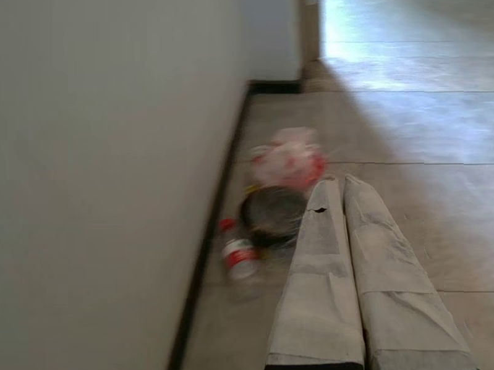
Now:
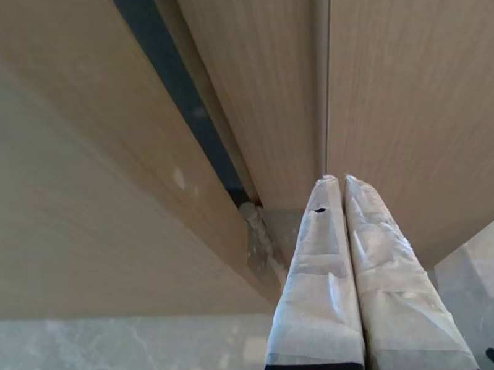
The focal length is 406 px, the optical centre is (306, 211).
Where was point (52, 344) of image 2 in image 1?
out of view
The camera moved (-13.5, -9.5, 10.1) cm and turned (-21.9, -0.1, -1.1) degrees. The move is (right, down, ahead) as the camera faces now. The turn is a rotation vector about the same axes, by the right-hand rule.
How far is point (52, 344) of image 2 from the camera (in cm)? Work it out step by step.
In image 1: out of view, so can't triangulate
Estimated depth ≈ 69.3 cm
